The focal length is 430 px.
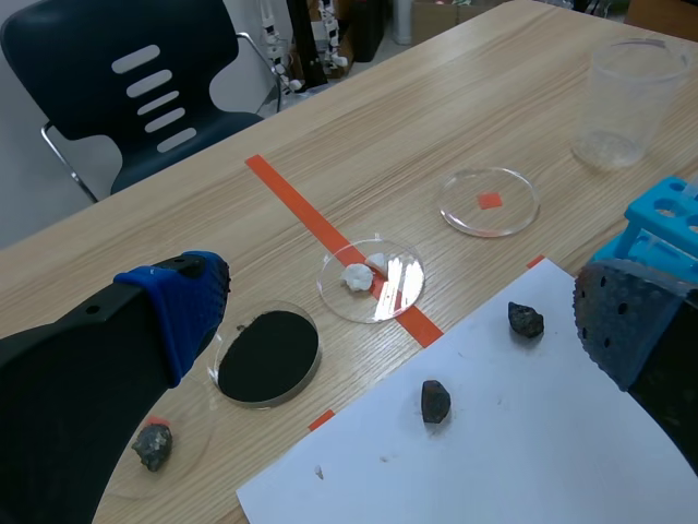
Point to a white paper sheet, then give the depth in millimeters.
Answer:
(491, 460), 262 millimeters

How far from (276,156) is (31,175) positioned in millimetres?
933

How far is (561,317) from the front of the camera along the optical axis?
1.021 ft

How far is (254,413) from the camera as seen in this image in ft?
0.986

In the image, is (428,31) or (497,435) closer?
(497,435)

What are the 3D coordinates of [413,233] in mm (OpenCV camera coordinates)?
(54, -33, 379)

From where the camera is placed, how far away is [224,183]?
0.455 metres

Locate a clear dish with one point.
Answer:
[404, 288]

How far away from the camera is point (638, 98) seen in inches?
13.40

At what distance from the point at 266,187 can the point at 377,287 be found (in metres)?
0.177

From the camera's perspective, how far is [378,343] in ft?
1.048

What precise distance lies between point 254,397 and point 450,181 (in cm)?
26.4

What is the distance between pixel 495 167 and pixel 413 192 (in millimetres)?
85

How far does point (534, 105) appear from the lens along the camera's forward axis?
1.546 ft

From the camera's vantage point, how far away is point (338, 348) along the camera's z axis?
320mm

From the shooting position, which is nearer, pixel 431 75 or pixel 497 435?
pixel 497 435

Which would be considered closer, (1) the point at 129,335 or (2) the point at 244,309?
(1) the point at 129,335

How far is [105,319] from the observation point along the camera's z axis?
0.073m

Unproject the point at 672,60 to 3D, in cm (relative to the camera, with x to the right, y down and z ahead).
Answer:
(26.3, -17.3, 35.0)
